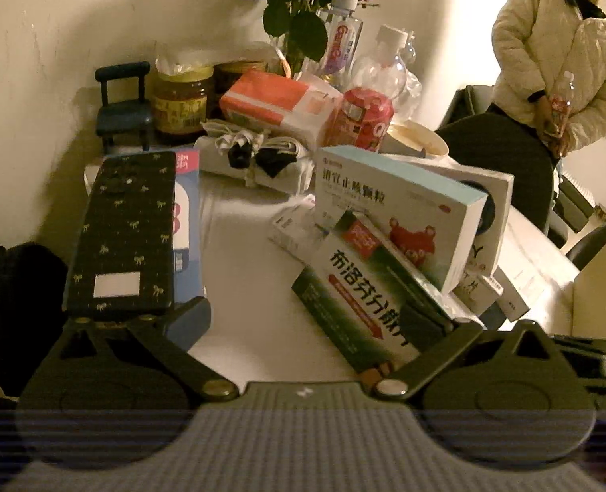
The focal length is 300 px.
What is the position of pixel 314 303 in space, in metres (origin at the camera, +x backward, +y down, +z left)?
(-0.232, 0.045, -0.009)

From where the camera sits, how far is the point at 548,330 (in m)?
0.282

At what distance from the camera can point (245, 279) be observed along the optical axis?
25.5 centimetres

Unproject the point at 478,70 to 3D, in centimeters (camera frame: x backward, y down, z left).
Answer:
(-106.3, -83.2, -84.6)

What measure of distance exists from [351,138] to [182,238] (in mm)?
203

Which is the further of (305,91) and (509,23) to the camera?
(509,23)

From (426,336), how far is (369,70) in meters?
0.264

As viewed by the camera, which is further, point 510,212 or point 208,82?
point 510,212

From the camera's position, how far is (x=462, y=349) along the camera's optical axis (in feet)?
0.233

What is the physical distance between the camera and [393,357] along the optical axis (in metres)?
0.189

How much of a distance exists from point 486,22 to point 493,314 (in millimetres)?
1307

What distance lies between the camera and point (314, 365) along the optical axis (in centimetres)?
21.7

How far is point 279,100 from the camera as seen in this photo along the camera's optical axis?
11.94 inches

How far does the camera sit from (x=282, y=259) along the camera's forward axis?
277mm

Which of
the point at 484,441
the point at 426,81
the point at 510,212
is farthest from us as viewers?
the point at 426,81

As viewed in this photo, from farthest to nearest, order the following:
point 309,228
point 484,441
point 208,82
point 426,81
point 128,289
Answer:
point 426,81 > point 208,82 > point 309,228 > point 128,289 > point 484,441

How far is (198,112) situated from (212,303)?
24.0 centimetres

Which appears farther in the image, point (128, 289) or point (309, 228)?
point (309, 228)

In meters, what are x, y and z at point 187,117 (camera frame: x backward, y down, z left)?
(-0.326, -0.159, 0.144)

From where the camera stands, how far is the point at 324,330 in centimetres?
22.7

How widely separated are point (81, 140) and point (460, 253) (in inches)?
17.93

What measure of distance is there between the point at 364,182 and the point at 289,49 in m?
0.240

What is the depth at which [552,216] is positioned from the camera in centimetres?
95.2
